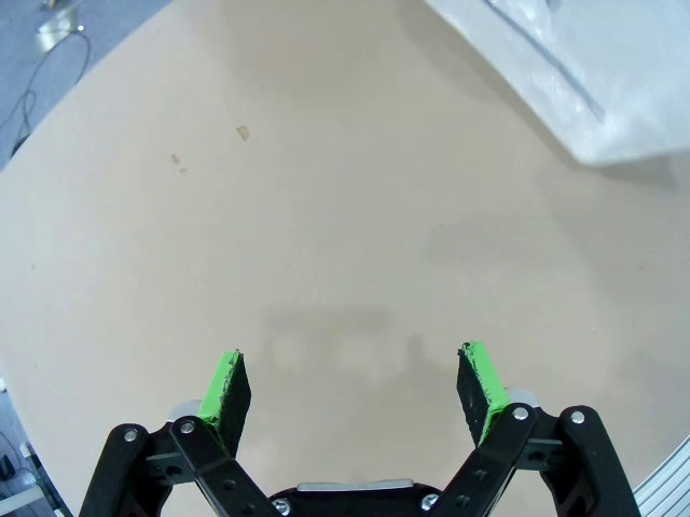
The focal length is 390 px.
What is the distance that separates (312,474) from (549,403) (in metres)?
0.169

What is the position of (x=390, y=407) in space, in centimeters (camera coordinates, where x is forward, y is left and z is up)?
(24.2, -3.0, -9.3)

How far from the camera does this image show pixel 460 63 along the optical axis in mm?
258

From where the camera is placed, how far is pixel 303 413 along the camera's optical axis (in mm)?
250

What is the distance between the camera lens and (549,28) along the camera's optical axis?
25.1 cm

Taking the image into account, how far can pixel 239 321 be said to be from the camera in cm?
26.2

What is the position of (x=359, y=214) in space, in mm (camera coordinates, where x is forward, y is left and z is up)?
(258, -10, 33)

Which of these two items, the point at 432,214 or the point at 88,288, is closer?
the point at 432,214

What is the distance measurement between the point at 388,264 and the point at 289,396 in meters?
0.111

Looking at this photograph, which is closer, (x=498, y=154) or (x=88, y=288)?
(x=498, y=154)

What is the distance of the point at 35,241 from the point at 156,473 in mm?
341

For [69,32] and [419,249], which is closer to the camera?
[419,249]

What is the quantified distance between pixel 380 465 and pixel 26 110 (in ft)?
7.857

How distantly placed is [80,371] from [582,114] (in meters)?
0.460

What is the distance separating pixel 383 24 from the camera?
0.271 metres

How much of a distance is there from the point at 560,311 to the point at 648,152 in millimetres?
150

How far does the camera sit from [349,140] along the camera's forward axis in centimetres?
26.4

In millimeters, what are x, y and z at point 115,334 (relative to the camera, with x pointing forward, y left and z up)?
(277, 185, -57)

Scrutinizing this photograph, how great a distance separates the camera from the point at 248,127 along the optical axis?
277 millimetres

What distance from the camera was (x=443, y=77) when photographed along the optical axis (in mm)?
259

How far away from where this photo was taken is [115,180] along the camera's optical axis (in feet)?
0.956
